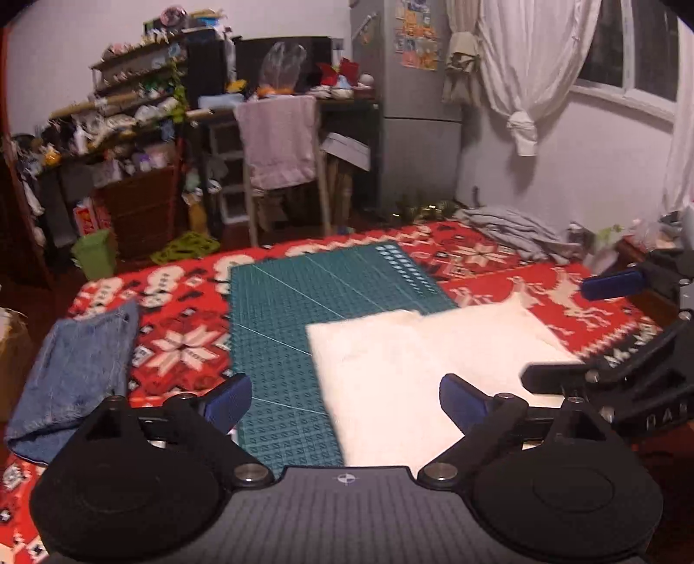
Q1. how far past point column 299, row 107 is point column 305, row 71, depth-wise
Use meters. Leave out the unit.
A1. 0.451

Q2. how far past point column 168, row 338 is point column 142, row 133, depth-wise
Use meters. Leave out the unit.
A2. 0.908

Q3. how far past point column 515, row 539 is point column 293, row 257, depth-wise
Use meters. Leave out the unit.
A3. 0.504

Q4. At what distance from the camera does point column 337, row 119 appear? Use meters. Leave out the unit.
A4. 1.558

Q5. Tell me how far it is between point column 142, row 133 and point column 337, row 119. Use meters. Leave out the unit.
A5. 1.070

